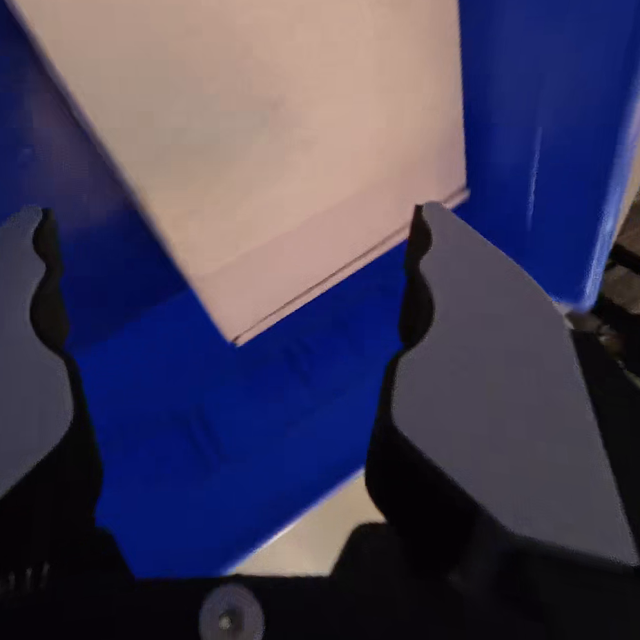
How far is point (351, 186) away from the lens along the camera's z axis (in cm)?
17.4

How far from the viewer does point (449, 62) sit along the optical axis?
16.3 centimetres

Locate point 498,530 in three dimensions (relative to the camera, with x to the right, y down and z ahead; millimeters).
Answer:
(19, 22, 69)

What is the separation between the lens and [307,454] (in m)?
0.198

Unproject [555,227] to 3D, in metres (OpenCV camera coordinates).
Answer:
(0.075, -0.033, 0.191)

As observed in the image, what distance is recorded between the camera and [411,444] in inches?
2.99

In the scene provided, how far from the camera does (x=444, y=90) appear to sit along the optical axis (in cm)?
17.0

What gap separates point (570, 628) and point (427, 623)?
0.050 ft

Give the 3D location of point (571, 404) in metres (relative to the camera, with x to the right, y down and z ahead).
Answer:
(0.033, 0.010, 0.085)

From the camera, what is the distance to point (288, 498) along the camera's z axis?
19.0cm

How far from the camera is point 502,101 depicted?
168 millimetres

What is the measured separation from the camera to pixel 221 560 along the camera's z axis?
0.182 metres

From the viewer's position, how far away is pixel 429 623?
2.24 inches
